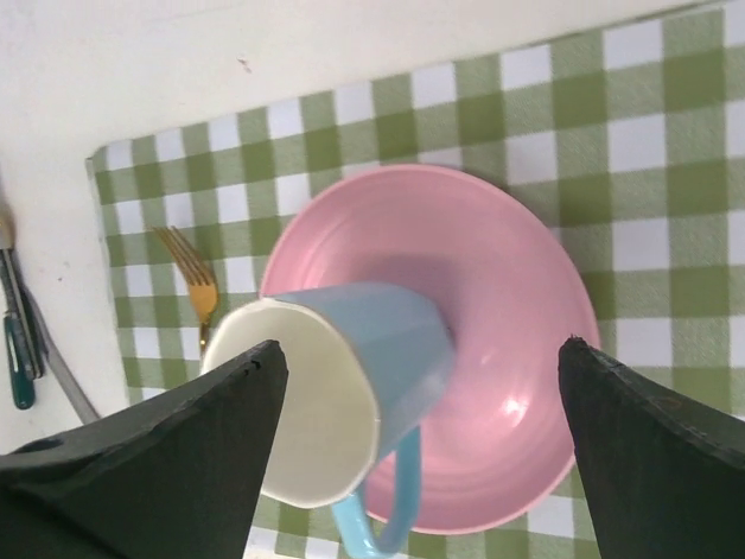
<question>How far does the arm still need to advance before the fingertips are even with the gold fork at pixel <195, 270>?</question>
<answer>15.9 centimetres.</answer>
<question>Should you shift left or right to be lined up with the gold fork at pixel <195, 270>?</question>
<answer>Left.</answer>
